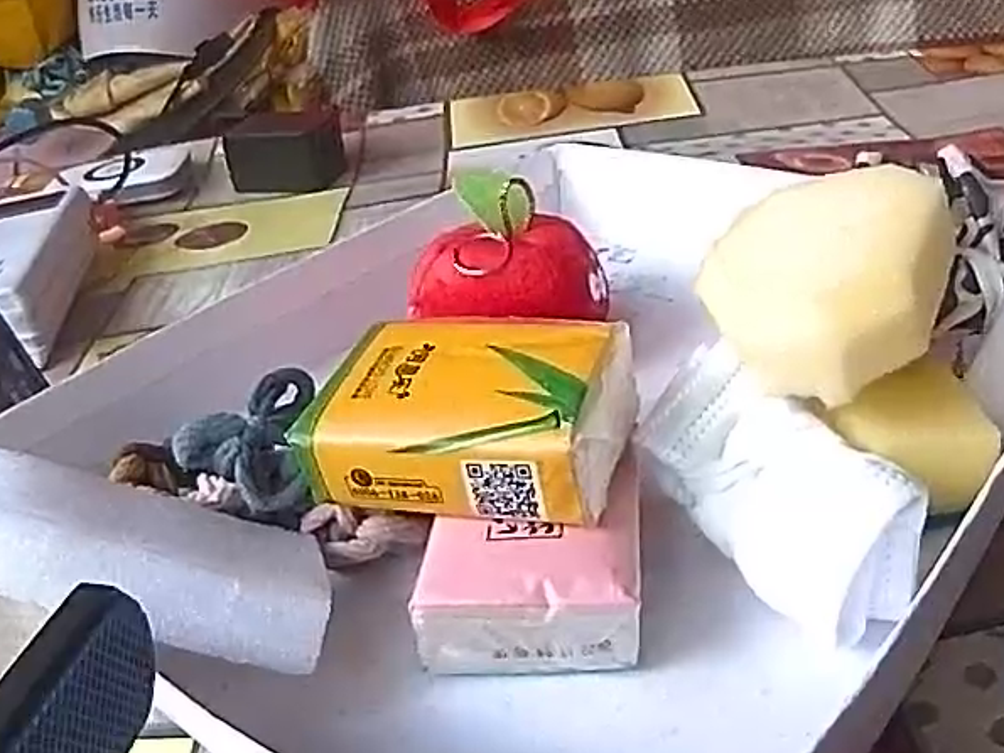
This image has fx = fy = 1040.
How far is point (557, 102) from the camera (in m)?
0.66
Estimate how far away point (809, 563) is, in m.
0.22
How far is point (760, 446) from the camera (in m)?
0.24
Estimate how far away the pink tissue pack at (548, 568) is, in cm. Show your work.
True span ≈ 4.9 cm
Opposite edges: (418, 570), (639, 567)
Span in the image = √((639 - 418)² + (570 - 567)²) = 221 px
Depth = focal length × true span / span in the image = 1040 × 4.9 / 221 = 23.1 cm
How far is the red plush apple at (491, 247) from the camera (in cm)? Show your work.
True span ≈ 5.7 cm
Opposite edges: (424, 247), (594, 247)
Span in the image = 594 - 424 = 170 px
Depth = focal length × true span / span in the image = 1040 × 5.7 / 170 = 34.9 cm
